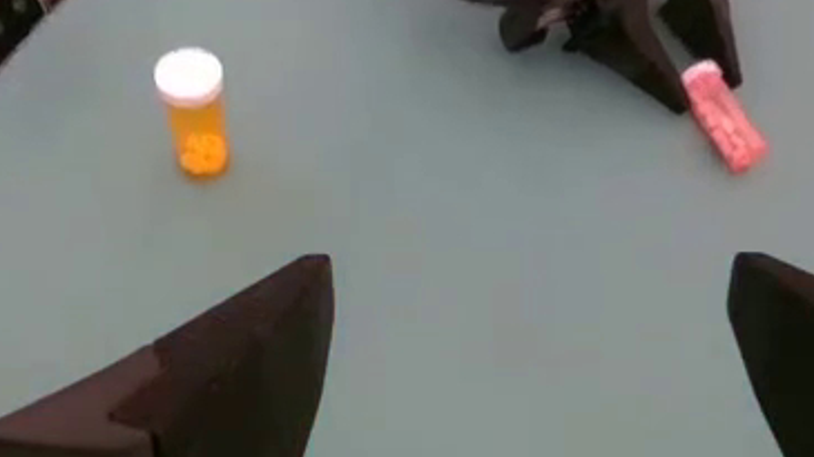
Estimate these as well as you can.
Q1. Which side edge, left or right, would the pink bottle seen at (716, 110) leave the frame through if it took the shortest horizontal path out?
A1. right

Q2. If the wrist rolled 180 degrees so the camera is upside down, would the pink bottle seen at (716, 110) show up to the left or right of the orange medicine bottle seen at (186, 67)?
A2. left

